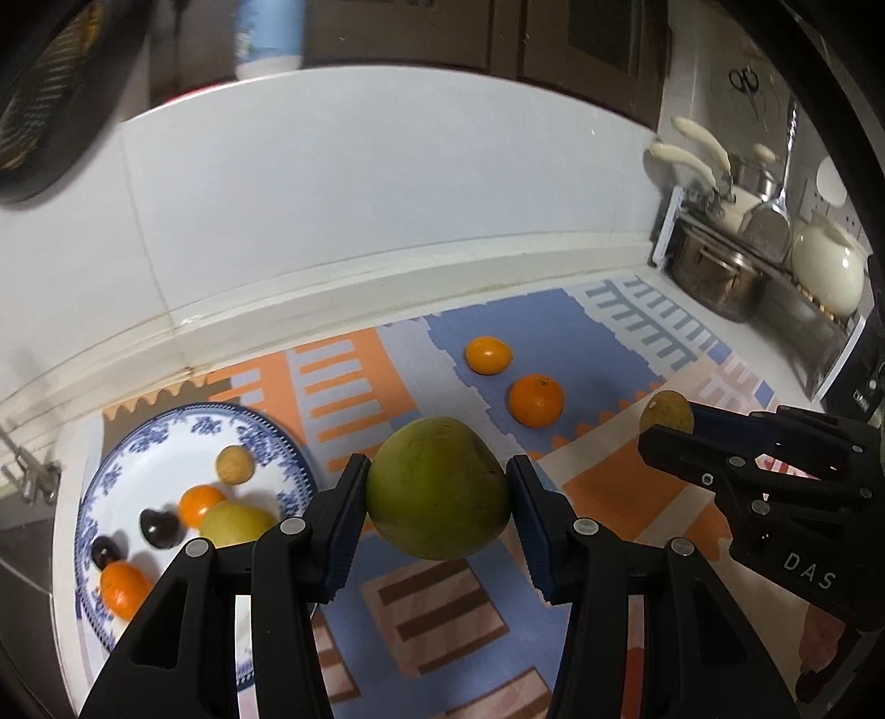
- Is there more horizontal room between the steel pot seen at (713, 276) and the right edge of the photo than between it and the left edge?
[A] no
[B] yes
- [A]
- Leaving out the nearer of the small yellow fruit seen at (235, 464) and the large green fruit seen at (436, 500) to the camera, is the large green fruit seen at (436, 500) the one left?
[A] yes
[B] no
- [B]
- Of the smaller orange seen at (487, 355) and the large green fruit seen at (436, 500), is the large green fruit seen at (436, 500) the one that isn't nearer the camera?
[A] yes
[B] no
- [B]
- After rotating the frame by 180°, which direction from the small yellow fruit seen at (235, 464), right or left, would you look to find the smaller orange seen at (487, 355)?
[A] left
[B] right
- [A]
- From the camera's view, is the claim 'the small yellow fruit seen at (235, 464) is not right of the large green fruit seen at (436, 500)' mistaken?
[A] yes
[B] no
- [B]
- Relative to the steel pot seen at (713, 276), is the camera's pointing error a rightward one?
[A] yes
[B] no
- [B]
